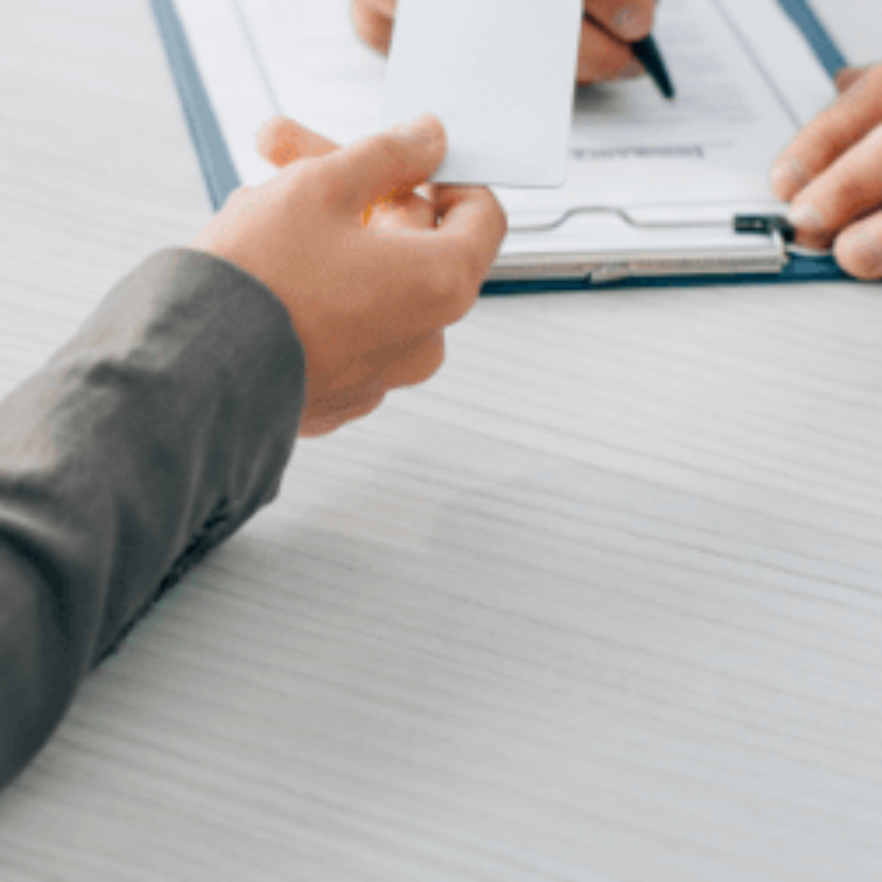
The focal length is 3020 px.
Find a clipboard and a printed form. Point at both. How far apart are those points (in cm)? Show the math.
Clipboard: pixel (582, 225), depth: about 93.2 cm
Printed form: pixel (617, 127), depth: about 98.5 cm
Offset across the image: about 3.5 cm
Depth offset = 98.5 - 93.2 = 5.3 cm
Distance = sqrt(offset across the image^2 + depth offset^2) = sqrt(3.5^2 + 5.3^2) = 6.4 cm
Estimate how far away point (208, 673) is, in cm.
78.8
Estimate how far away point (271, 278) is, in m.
0.813
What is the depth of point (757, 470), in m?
0.858
